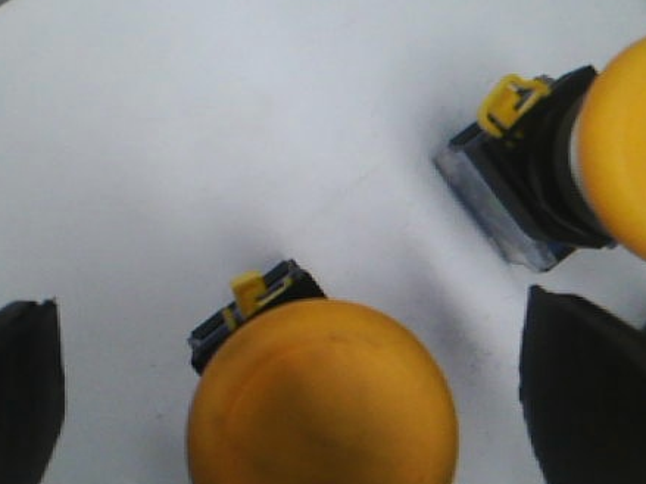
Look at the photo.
the point at (599, 136) distance from lens (m) = 0.111
depth of the point at (56, 119) (m) = 0.169
the point at (121, 196) camera depth (m) = 0.171
the point at (403, 456) distance from viewpoint (m) = 0.105
estimated depth of the point at (287, 137) (m) = 0.177
